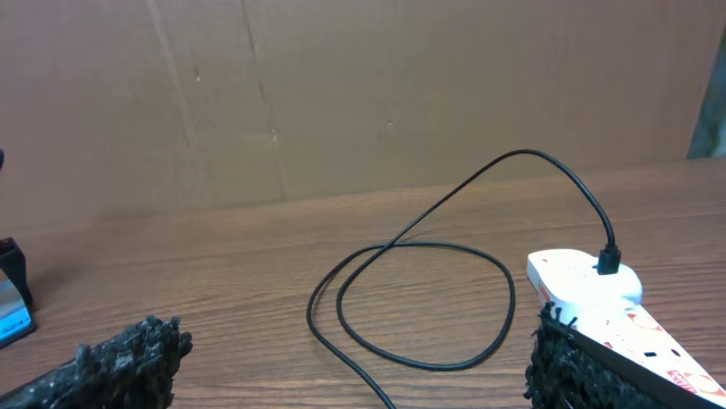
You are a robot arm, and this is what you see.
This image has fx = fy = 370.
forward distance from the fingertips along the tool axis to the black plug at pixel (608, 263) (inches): 7
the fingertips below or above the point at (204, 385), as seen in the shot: above
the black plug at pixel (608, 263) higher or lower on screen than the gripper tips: higher
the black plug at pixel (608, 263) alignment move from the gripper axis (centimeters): right: 19, down: 9
